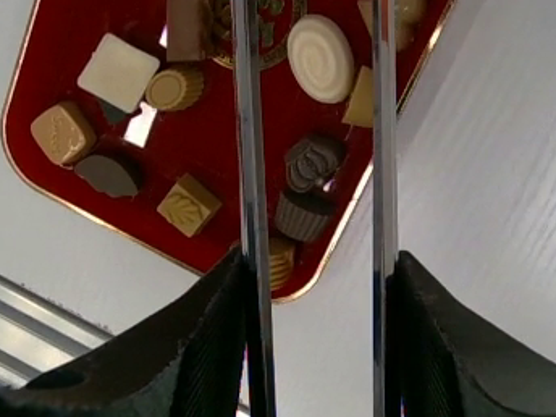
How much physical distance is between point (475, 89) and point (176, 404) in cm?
22.7

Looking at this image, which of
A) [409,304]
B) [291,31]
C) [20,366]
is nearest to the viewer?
[409,304]

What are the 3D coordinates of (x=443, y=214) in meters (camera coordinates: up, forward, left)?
(-0.003, 0.283, -0.075)

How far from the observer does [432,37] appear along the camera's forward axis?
24.4 centimetres

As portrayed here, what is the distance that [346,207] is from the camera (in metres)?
0.275

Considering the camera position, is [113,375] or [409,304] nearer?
[113,375]

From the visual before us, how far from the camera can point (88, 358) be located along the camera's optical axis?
3.43 inches

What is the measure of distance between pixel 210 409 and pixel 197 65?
223 millimetres

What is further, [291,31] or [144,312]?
[144,312]

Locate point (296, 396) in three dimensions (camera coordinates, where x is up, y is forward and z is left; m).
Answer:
(-0.097, 0.331, -0.010)

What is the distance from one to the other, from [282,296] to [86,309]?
11.9 centimetres

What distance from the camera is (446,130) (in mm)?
272

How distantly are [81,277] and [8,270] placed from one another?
0.143ft

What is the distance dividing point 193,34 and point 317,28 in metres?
0.053

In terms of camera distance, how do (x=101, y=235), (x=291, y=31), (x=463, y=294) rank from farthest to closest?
(x=101, y=235), (x=463, y=294), (x=291, y=31)

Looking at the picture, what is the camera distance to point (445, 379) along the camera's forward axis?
78mm

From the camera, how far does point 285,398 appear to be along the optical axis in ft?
1.093

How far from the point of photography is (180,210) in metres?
0.298

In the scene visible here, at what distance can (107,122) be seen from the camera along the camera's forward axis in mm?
310

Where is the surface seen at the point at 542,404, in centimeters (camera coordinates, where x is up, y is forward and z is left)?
(-1.3, 4.0, -1.7)

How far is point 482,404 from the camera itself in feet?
0.203

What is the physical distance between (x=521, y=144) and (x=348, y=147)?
7.5 centimetres

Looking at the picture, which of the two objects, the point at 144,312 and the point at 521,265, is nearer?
the point at 521,265
